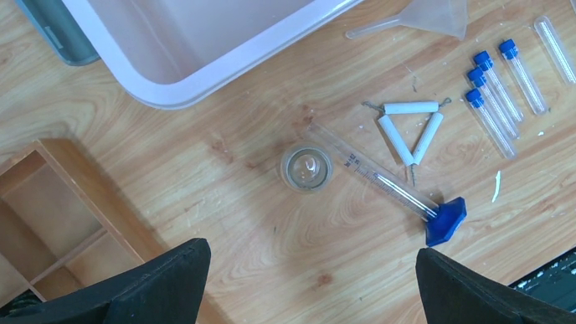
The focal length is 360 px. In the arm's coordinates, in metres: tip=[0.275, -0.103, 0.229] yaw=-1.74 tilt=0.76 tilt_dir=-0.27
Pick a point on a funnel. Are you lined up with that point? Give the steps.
Funnel: pixel (430, 18)
Going straight down, the gripper lands at: (293, 196)
Gap right in the image ≈ 0.130 m
Gap up in the image ≈ 0.172 m
Image right, in the arm's axes = (cos(yaw), sin(yaw)) = (cos(-1.74), sin(-1.74)) = (-0.168, -0.986)
Image up, in the arm's axes = (-sin(yaw), cos(yaw)) = (0.986, -0.168)
Move = gap right * image right + gap up * image up = 0.130 * (-0.168, -0.986) + 0.172 * (0.986, -0.168) = (0.148, -0.157) m
New position = tip + move = (0.275, -0.103) + (0.148, -0.157) = (0.423, -0.260) m
Length of the move = sqrt(0.148^2 + (-0.157)^2) = 0.216 m
Lined up (within 0.02 m)? 0.216 >= 0.02, so no
